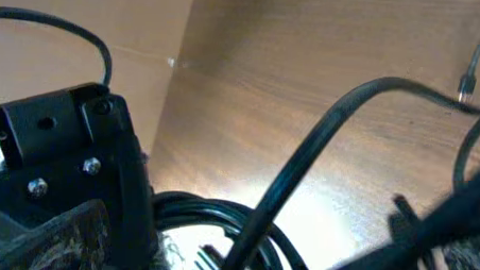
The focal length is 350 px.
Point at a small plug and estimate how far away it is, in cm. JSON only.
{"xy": [466, 84], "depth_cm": 39.2}
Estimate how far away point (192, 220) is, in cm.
15.4
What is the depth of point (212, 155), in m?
0.73
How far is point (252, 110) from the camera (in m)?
0.67
